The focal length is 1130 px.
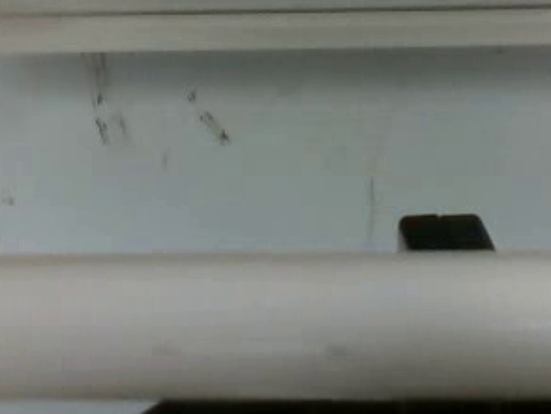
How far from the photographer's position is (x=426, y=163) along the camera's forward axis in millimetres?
394

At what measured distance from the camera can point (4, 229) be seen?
0.393 meters

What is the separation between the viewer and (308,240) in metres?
0.384

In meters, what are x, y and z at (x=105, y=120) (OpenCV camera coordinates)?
(-0.061, -0.031, 0.409)

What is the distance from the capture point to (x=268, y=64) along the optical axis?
1.351 ft

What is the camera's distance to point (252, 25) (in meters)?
0.369

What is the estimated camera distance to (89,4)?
364 mm

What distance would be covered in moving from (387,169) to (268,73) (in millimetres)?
57

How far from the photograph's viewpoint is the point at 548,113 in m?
0.399

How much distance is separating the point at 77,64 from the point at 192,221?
0.080 metres

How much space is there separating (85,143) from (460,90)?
13.6cm

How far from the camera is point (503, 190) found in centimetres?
38.8

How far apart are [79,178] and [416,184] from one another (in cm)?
11.8

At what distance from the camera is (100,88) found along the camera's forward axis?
41.4 cm

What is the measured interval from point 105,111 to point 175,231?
5.6 centimetres

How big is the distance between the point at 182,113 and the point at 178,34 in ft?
0.138

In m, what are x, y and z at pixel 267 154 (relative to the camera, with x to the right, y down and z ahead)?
(-0.003, -0.019, 0.398)

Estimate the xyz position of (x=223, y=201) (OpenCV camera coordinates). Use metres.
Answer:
(-0.018, -0.002, 0.392)
